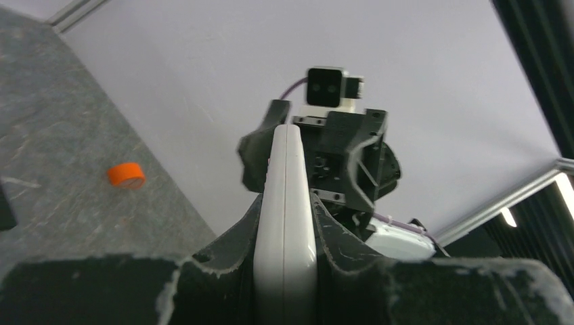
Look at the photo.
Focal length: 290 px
> So how far away from us is pixel x=409, y=279 in this picture?
Approximately 1.3 inches
> Estimate how far from the lens pixel x=274, y=282 is.
Approximately 2.8 inches
> What's the z-distance of pixel x=230, y=206 from the camera?
Approximately 31.5 inches
> Report the depth value at pixel x=272, y=263.
Approximately 2.8 inches
